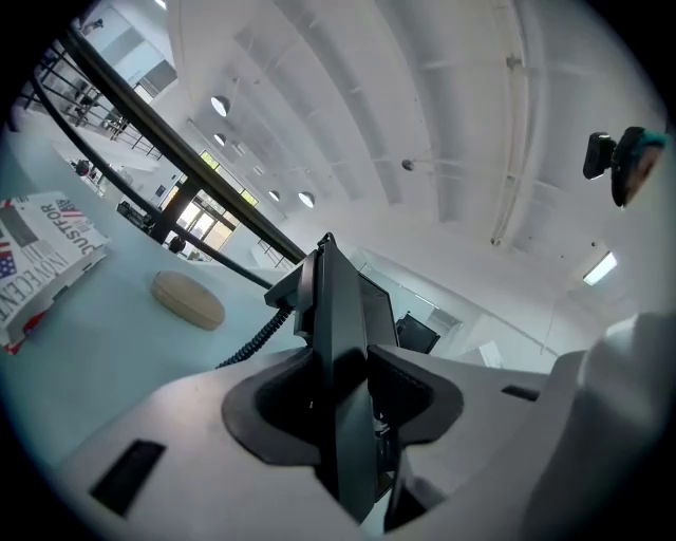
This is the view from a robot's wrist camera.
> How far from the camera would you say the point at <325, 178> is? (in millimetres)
approx. 4685 mm
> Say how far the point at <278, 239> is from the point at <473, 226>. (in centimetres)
approx. 376 cm
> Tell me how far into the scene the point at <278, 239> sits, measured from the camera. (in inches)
approx. 26 in
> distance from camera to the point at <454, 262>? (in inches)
approx. 108 in
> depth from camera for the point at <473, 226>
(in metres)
approx. 2.71 m
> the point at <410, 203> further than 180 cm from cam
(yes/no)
yes
